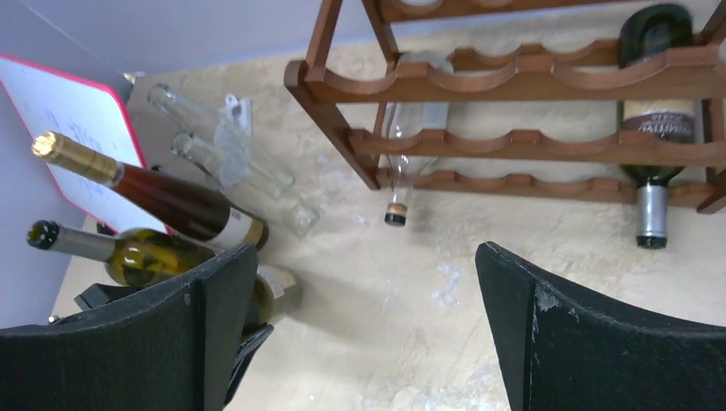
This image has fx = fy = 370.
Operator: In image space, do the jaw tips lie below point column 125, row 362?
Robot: No.
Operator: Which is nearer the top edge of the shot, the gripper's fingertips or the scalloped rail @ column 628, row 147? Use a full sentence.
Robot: The scalloped rail @ column 628, row 147 is closer to the top edge than the gripper's fingertips.
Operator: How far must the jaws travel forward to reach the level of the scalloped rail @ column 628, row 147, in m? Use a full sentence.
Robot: The fingertips would draw even with the scalloped rail @ column 628, row 147 after a forward move of 0.180 m.
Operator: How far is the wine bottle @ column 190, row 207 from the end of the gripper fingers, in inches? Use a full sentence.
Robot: Measured at the fingertips, my distance to the wine bottle @ column 190, row 207 is 15.2 in.
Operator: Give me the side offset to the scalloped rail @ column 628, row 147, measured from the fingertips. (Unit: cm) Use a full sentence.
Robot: Taken left-right from the claw, the scalloped rail @ column 628, row 147 is located 24.4 cm right.
